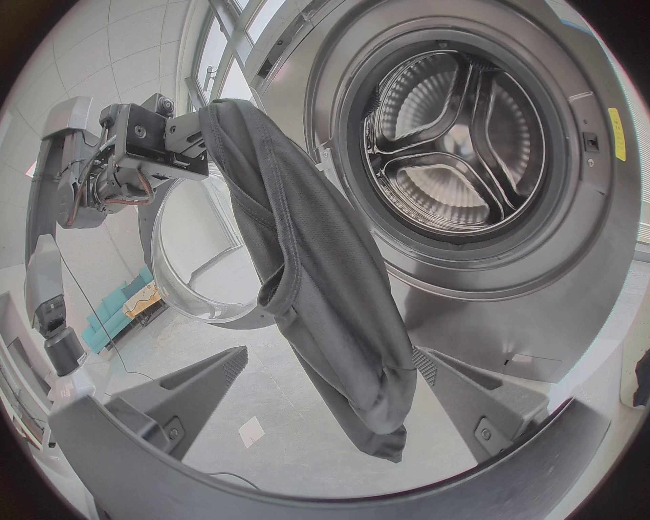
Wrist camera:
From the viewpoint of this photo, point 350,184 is 0.30 metres away.
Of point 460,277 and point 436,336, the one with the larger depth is point 436,336.
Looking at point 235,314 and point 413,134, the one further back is point 413,134.
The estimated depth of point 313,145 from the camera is 0.30 metres.
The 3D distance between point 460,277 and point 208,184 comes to 0.45 metres.
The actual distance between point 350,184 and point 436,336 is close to 0.37 metres.
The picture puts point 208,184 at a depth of 0.26 metres.
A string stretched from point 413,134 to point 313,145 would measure 0.30 metres.
